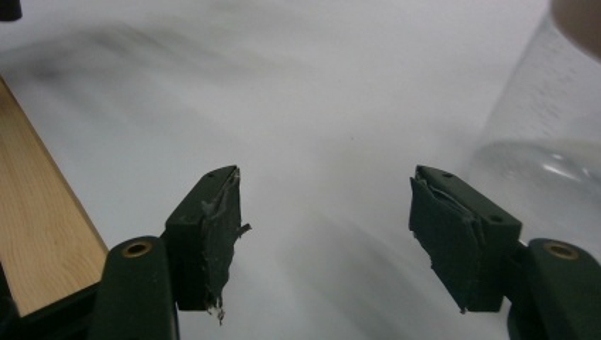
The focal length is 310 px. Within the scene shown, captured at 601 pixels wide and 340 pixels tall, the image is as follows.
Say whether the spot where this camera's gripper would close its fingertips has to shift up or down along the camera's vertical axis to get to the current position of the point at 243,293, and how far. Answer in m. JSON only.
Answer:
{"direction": "down", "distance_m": 0.041}

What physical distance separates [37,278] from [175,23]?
220mm

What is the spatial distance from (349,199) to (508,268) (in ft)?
0.260

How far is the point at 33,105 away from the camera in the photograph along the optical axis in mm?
203

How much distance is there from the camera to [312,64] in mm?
211

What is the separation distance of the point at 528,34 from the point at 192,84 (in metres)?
0.239

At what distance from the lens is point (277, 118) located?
0.588 ft

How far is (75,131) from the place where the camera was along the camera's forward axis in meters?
0.185

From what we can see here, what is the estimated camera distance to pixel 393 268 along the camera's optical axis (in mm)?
121

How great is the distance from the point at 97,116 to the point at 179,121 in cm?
5.6

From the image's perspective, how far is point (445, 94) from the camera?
184mm

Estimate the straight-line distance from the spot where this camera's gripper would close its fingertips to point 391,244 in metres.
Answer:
0.040

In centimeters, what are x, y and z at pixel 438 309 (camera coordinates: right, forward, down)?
(5.0, 11.0, 5.0)

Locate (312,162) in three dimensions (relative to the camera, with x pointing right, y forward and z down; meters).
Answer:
(0.006, 0.157, -0.004)

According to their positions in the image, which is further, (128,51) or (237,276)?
(128,51)

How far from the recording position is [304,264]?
124 millimetres

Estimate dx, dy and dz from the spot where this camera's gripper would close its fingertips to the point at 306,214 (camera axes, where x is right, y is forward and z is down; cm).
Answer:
(-0.6, 2.6, 1.4)

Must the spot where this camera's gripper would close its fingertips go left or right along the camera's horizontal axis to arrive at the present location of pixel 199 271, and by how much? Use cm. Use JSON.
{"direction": "left", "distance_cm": 3.1}

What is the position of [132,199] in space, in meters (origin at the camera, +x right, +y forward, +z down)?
(-0.082, 0.150, 0.014)

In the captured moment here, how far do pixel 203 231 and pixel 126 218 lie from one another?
3.79 inches

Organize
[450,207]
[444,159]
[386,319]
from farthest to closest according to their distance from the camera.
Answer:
[444,159], [386,319], [450,207]

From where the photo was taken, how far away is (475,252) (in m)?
0.068

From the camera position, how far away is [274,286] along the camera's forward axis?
119mm

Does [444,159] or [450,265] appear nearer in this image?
[450,265]

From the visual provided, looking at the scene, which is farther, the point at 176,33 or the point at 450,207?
the point at 176,33

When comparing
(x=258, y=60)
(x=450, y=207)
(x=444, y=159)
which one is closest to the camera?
(x=450, y=207)

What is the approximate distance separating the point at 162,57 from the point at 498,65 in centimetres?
23.5
